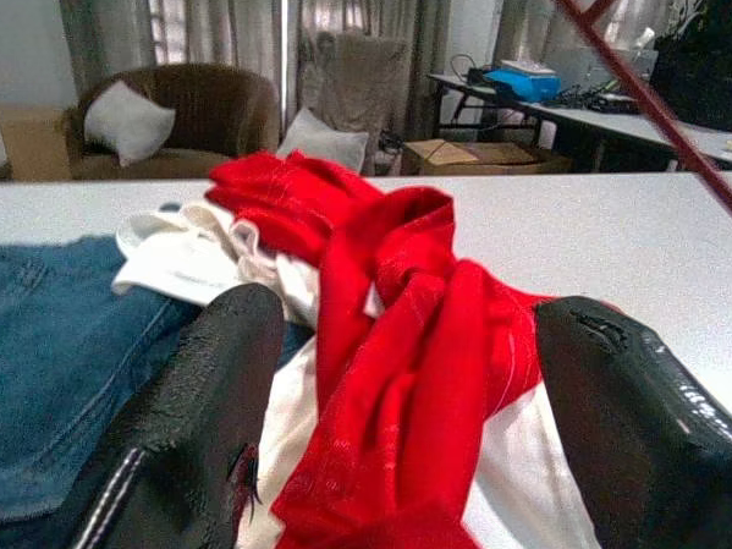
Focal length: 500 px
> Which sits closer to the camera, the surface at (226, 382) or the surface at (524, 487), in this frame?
the surface at (226, 382)
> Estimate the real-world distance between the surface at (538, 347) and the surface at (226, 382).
6.6 centimetres
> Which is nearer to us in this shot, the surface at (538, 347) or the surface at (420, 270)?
the surface at (538, 347)
